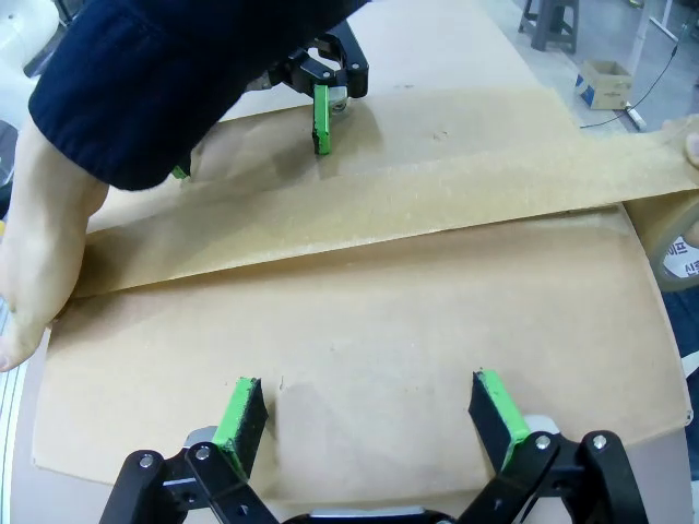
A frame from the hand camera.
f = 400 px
Prompt: Check whether the distance from the camera to the tape strip at (382, 201) exceeds 0.087 m.
Response: Yes.

Prompt: What's the camera depth reading for pixel (248, 412), in m? Number only.
Response: 0.116

Prompt: how far away is the tape strip at (382, 201) from pixel (571, 254)
Answer in m. Number only.
Response: 0.086

Prompt: How far away from the viewer does pixel (659, 357) sit, in m? Number only.
Response: 0.120

Prompt: How much distance lies between pixel (543, 102) and pixel (174, 275), point to point, in m? Number only.
Response: 0.234

Prompt: Estimate how far from the lens pixel (571, 254) is. Answer in m. Number only.
Response: 0.151

Prompt: How far away does pixel (492, 389) sit from the point where this was shot, in m? Number only.
Response: 0.112

Prompt: Estimate how far from the lens pixel (543, 102) is. Answer in m. Number only.
Response: 0.211

